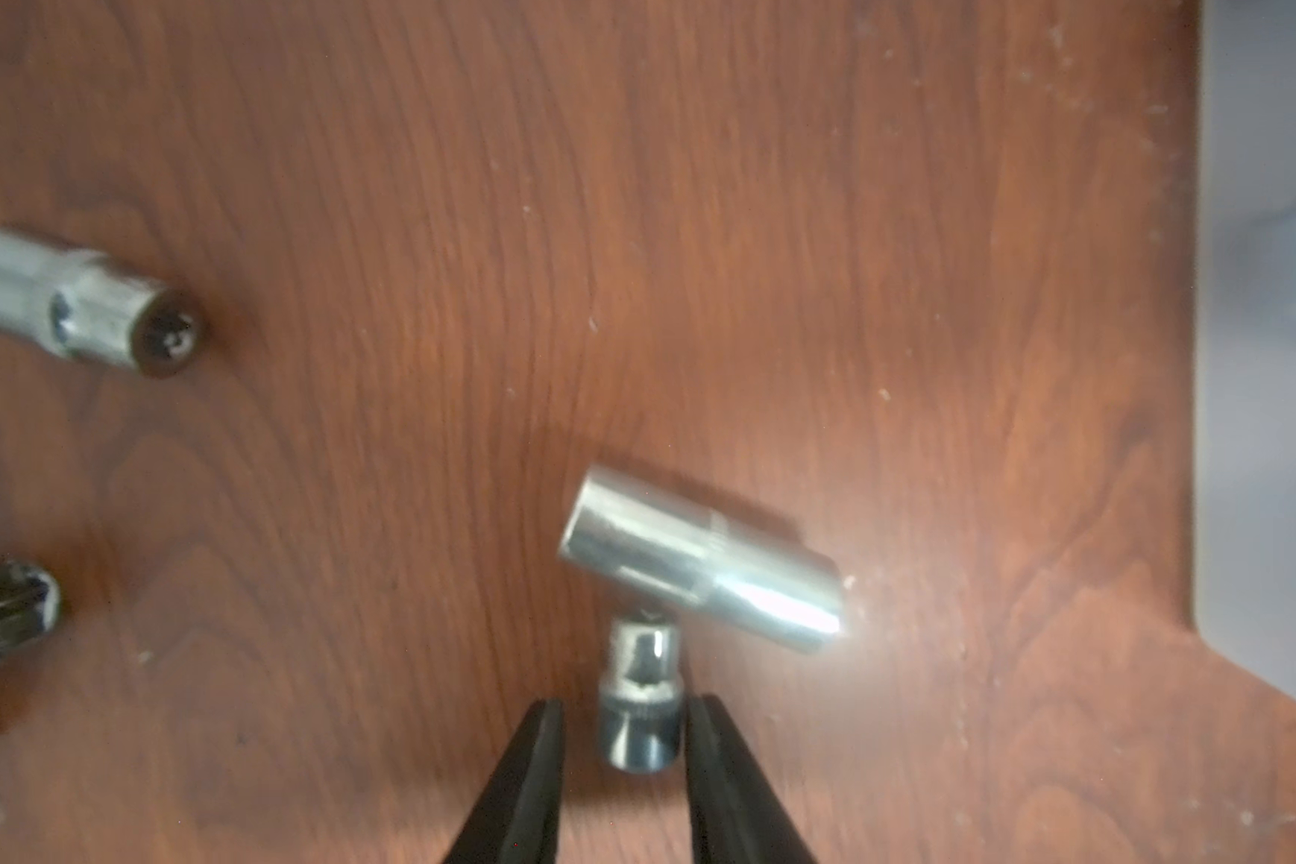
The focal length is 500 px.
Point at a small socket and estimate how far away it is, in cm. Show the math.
Position in the image: (640, 697)
Opposite edges: (598, 691), (685, 695)
Apparent size = √((685 - 598)² + (695 - 691)²) = 87 px
Actual size ≈ 1.6 cm
Depth = focal length × actual size / apparent size = 500 × 1.6 / 87 = 9.2 cm
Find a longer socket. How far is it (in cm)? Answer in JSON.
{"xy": [698, 566], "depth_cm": 8.7}
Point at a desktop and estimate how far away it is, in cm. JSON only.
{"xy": [698, 201], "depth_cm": 9.2}
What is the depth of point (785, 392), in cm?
9.7
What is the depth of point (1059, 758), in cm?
10.9
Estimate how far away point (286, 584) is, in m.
0.10
